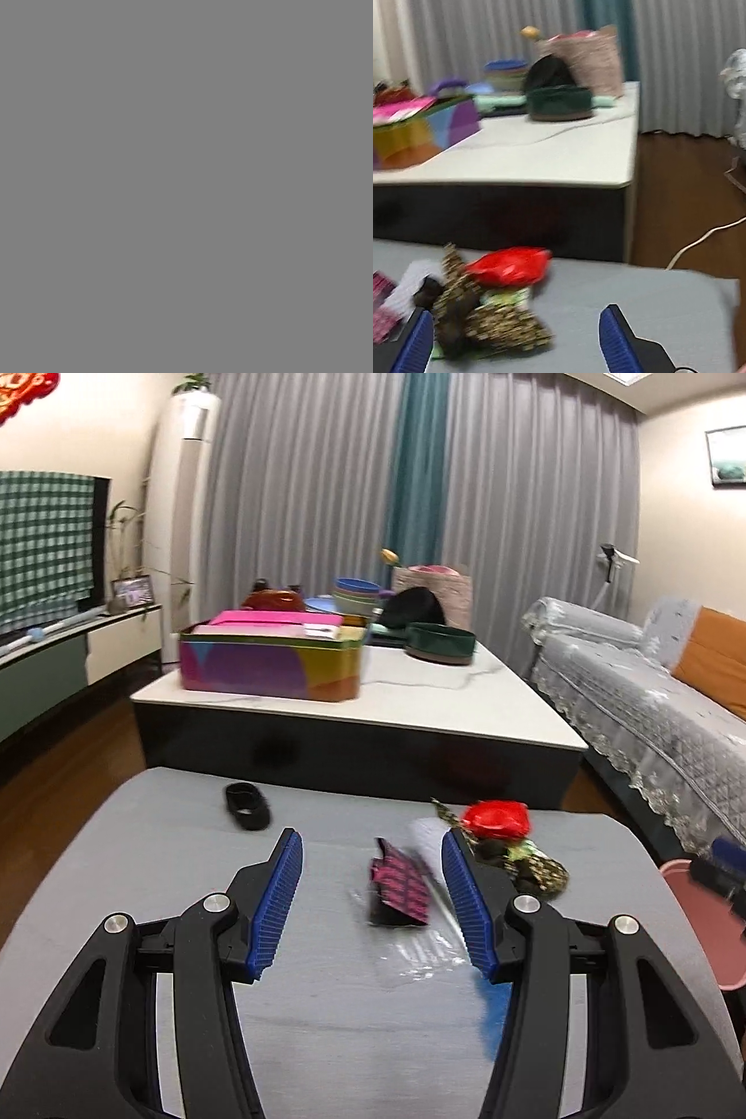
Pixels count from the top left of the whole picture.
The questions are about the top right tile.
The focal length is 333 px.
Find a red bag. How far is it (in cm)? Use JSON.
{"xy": [510, 266], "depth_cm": 33.8}
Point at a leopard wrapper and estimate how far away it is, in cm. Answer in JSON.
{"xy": [493, 320], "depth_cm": 28.6}
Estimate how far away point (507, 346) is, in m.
0.28
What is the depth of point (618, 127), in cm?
53.3
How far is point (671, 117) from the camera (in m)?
1.90
